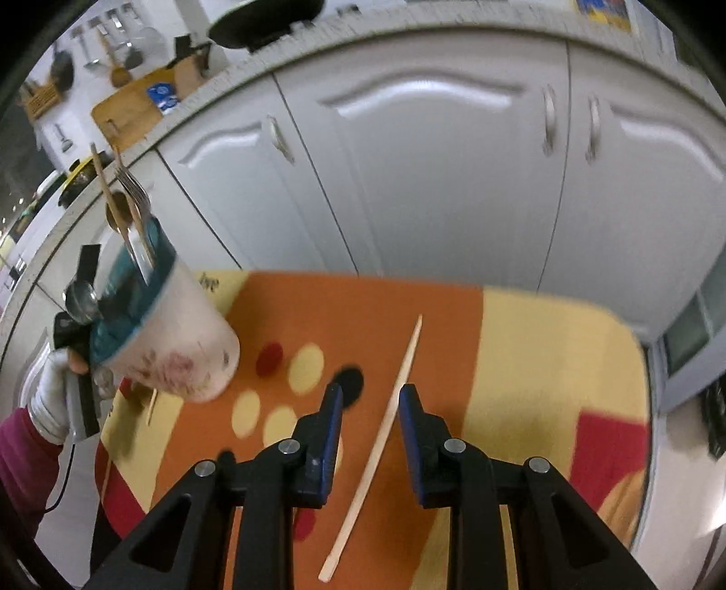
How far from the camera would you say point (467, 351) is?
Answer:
around 195 millimetres
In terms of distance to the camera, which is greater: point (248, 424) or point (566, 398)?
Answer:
point (248, 424)
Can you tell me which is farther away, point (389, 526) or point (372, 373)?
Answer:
point (372, 373)
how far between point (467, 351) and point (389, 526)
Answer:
around 134 millimetres
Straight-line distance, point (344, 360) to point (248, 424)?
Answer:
around 99 millimetres
